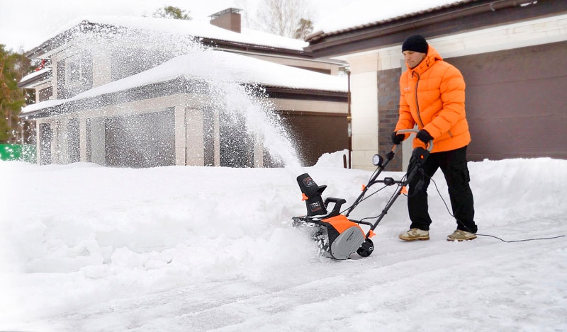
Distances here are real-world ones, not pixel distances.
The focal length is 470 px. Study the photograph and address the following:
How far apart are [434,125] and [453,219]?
6.39ft

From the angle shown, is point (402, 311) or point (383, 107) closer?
point (402, 311)

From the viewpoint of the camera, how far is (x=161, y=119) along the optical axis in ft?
50.7

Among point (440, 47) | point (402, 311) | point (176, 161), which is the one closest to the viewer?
point (402, 311)

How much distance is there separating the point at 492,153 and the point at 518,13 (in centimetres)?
252

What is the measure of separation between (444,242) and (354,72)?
6967mm

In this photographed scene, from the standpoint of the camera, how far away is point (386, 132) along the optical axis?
10383 millimetres

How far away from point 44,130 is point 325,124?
695 inches

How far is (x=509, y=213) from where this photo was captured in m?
6.14

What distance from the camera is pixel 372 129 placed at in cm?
1073

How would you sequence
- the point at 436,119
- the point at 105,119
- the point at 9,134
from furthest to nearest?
the point at 9,134, the point at 105,119, the point at 436,119

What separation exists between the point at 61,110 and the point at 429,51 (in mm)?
20214

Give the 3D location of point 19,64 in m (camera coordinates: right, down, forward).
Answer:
(-22.65, -8.69, 40.66)

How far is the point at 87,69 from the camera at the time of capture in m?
21.5

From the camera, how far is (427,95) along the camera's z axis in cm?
481

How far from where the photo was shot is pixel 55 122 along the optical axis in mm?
24047

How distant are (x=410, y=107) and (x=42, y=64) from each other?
1085 inches

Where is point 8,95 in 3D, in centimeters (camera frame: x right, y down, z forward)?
(-2188, -557, 3766)

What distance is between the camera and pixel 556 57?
8.14 meters

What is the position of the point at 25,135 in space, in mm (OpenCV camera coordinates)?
(-22440, -2655, 41281)

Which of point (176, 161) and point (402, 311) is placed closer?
point (402, 311)

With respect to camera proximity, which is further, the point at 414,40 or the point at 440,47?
the point at 440,47

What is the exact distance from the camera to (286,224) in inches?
186
